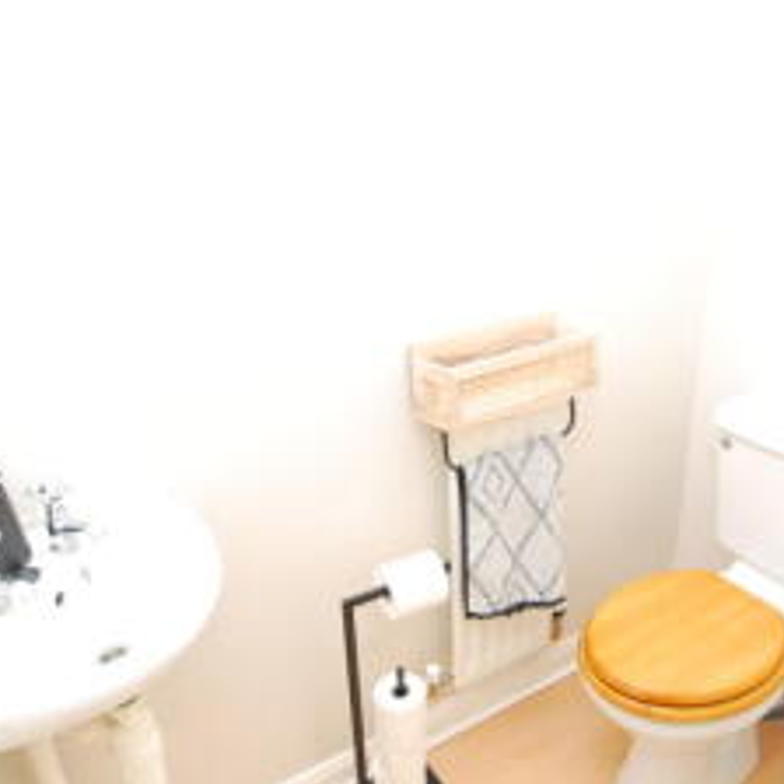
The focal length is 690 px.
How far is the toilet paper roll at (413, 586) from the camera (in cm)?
134.1
